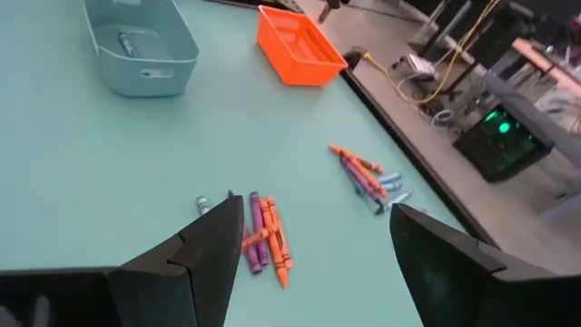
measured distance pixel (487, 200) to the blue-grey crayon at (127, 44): 2.41 meters
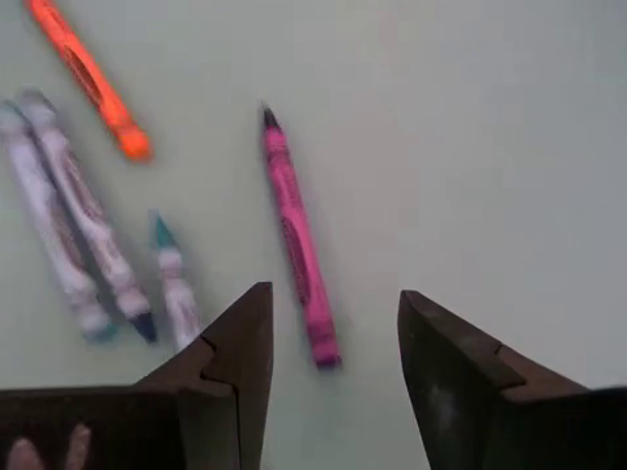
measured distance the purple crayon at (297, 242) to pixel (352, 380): 0.05 meters
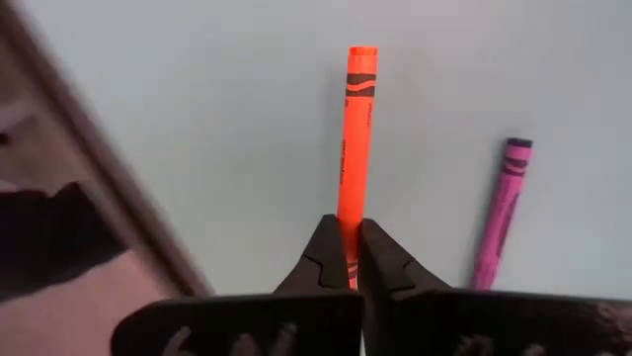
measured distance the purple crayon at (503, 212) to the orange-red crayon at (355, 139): 0.08 meters
